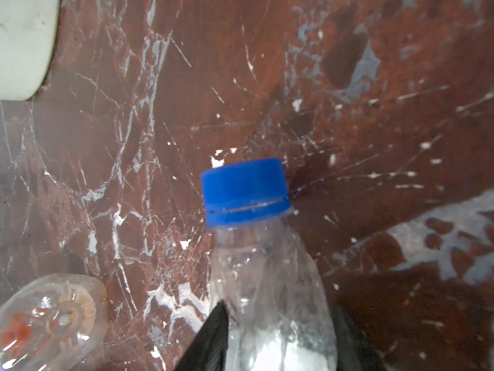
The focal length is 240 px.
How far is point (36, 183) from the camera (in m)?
0.256
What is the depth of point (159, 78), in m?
0.137
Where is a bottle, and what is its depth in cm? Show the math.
Pixel: (47, 327)
Endpoints: (16, 293), (75, 364)
Span in pixels = sqrt((75 - 16)^2 + (364 - 293)^2) = 92 px
Real span: about 6.1 cm
Depth = focal length * real span / span in pixels = 240 * 6.1 / 92 = 15.9 cm
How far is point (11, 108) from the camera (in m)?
0.274
